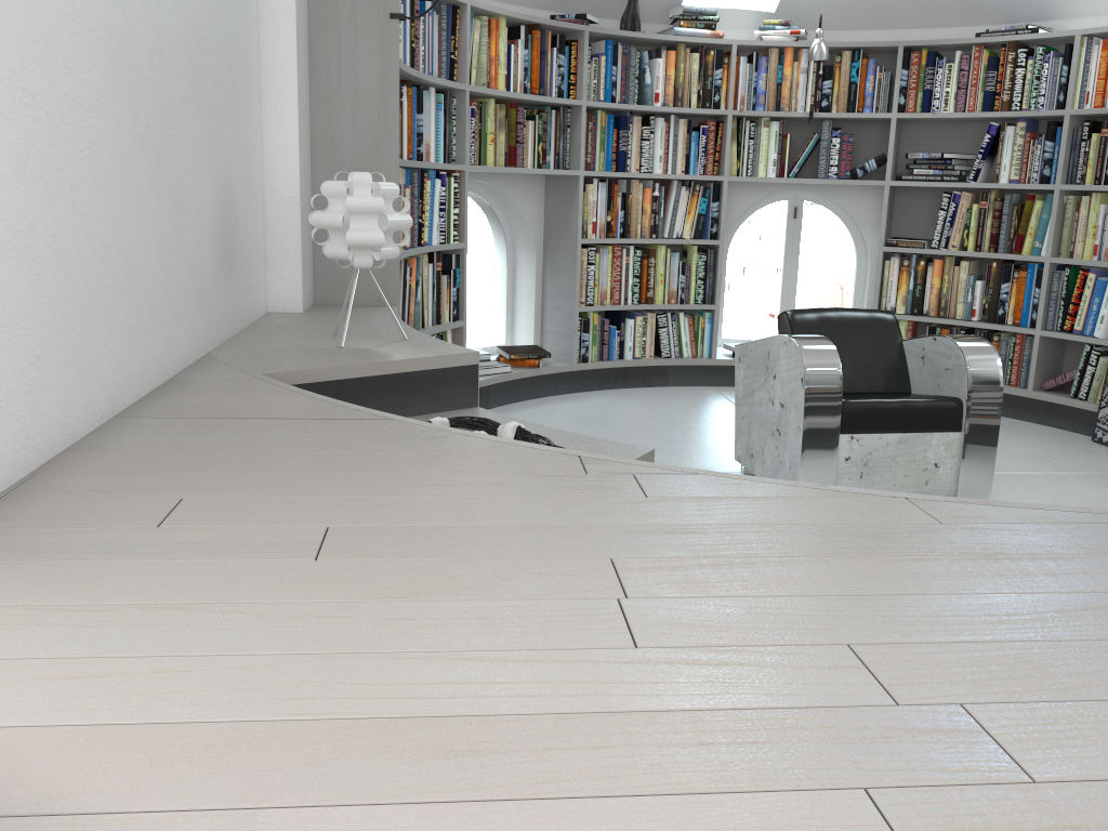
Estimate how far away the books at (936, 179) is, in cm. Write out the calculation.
Edge pixels: (898, 178), (966, 178)
Actual size ≈ 40.1 cm
Apparent size = 966 − 898 = 68 px
Focal length ≈ 960 px
Distance from the camera = focal length × actual size ÷ apparent size = 960 × 40.1 ÷ 68 = 566.1 cm
